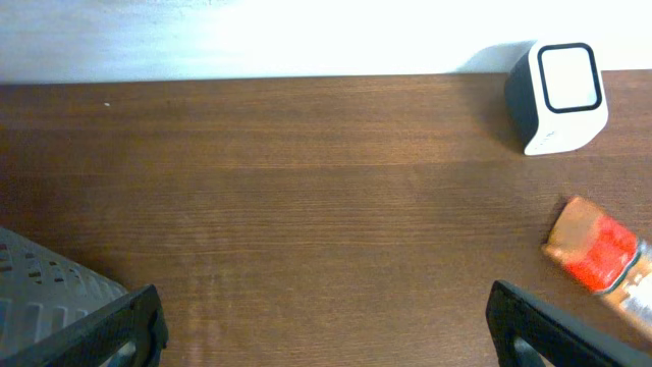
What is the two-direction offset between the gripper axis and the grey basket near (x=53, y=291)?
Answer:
left: 18.2 centimetres / down: 8.7 centimetres
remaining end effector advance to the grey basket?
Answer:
around 9.3 centimetres
